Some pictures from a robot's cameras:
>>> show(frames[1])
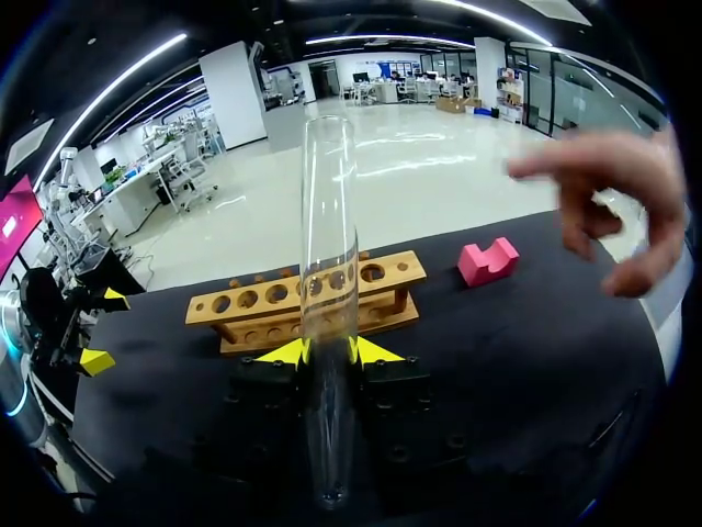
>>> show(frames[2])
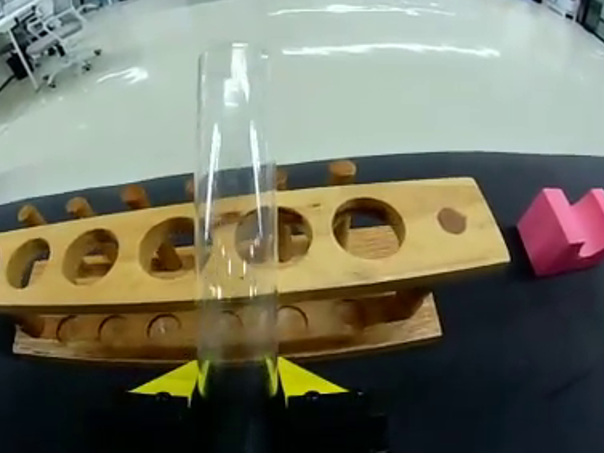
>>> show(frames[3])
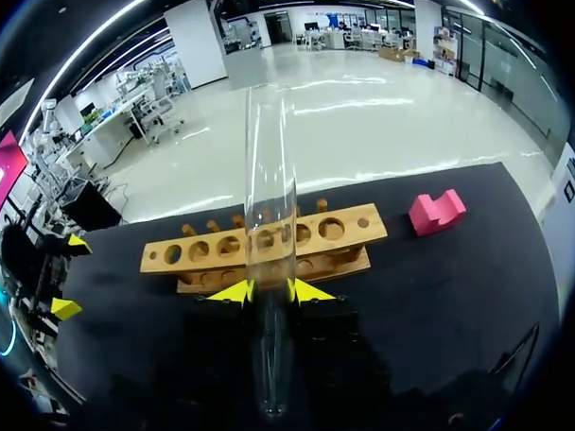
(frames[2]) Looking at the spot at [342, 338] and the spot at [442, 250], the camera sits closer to the spot at [442, 250].
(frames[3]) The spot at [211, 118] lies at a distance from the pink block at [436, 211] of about 2.82 meters.
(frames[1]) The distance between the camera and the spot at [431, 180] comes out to 2.12 meters.
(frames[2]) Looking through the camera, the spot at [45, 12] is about 1.92 meters away.
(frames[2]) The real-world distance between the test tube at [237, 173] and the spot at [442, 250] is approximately 0.06 meters.
